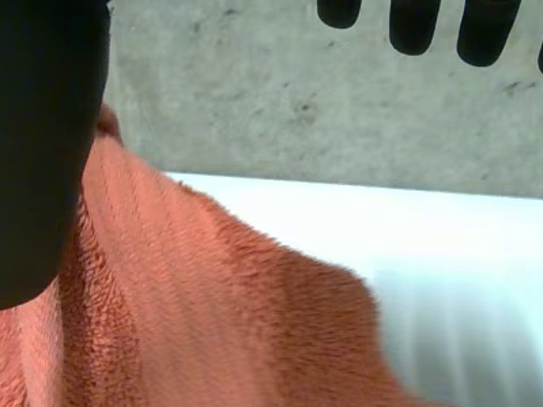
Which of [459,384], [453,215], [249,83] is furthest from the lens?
[249,83]

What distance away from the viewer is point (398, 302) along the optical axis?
312mm

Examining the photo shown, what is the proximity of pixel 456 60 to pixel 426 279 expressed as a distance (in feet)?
0.84

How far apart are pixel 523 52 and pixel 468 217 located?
0.536 feet

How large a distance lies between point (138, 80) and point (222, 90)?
0.09 m

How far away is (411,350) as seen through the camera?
0.865 feet

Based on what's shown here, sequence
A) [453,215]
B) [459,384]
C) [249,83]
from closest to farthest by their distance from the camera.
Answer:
[459,384], [453,215], [249,83]

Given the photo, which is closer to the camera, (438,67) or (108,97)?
(438,67)

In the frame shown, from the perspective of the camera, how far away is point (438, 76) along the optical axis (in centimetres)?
51.3

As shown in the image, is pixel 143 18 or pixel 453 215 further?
pixel 143 18

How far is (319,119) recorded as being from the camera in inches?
21.87

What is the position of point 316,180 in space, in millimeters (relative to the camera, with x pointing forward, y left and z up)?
(576, -49, 24)

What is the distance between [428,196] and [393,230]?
11.3cm

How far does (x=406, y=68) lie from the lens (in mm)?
519

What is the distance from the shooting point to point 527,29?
1.575ft

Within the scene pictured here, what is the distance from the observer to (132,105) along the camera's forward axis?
60.3 cm

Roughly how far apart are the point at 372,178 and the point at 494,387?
34.4 centimetres

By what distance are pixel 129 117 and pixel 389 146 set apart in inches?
11.19

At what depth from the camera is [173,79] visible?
582 millimetres

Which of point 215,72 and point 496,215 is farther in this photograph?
point 215,72

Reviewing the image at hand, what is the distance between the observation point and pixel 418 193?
0.54 m

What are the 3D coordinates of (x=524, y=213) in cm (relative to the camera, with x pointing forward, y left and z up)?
(47.9, -23.4, -0.8)

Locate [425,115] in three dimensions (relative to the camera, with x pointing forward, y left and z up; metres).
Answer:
(0.527, -0.152, 0.087)
